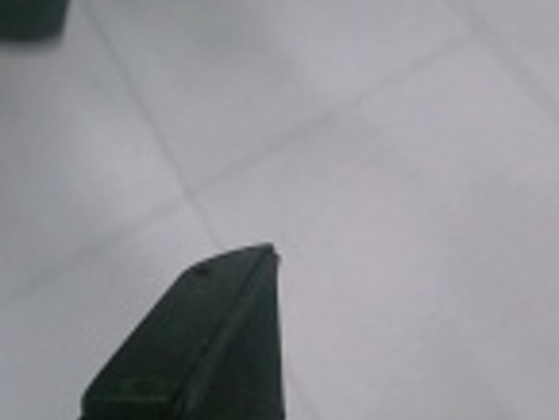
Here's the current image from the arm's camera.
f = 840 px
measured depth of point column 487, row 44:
23cm
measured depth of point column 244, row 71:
25cm
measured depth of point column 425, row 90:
23cm
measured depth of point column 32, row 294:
23cm
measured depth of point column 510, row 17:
23cm
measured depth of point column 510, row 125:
22cm
